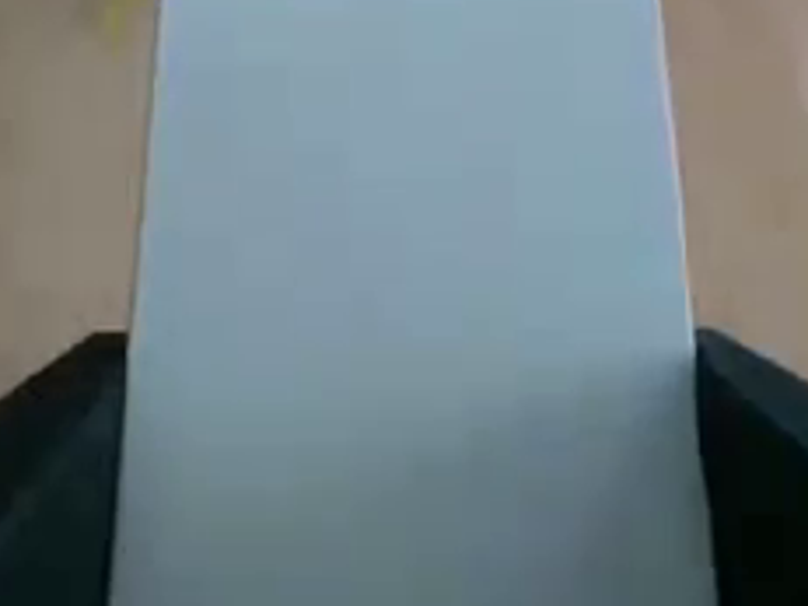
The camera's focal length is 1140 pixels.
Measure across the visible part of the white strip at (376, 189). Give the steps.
Actual span: about 4.4 cm
Edge pixels: (148, 189), (676, 189)
Span in pixels = 676 - 148 = 528 px
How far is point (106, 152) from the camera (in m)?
0.167
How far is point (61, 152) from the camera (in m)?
0.167
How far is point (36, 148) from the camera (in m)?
0.167
